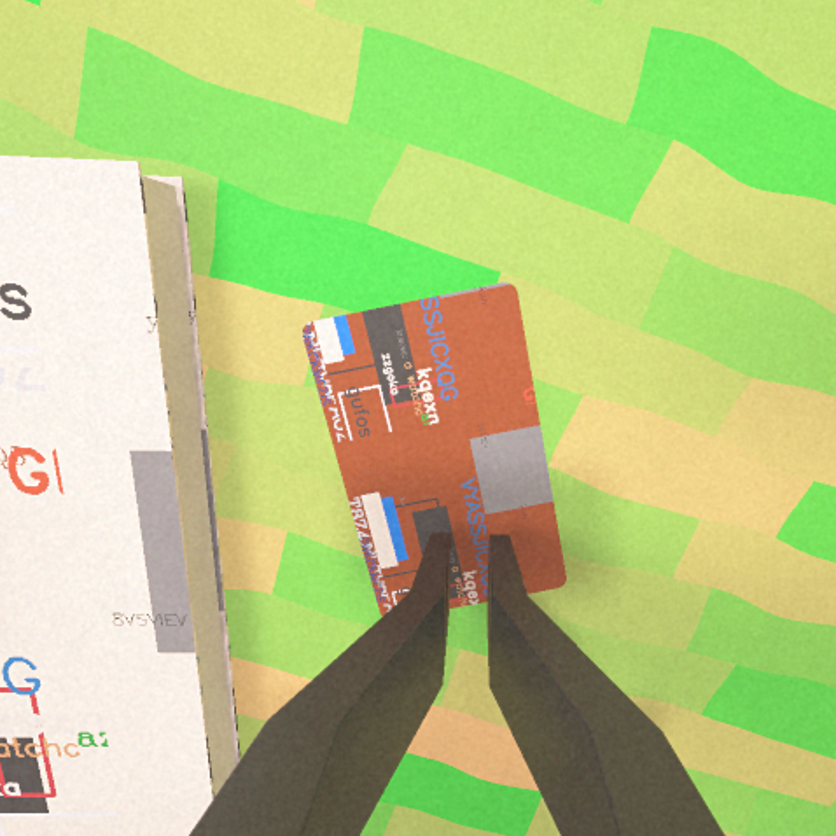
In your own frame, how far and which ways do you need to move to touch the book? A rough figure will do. left 9 cm, up 2 cm and back 1 cm
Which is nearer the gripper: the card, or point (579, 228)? the card
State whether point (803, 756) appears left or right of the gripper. right
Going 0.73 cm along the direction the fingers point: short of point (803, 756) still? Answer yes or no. yes
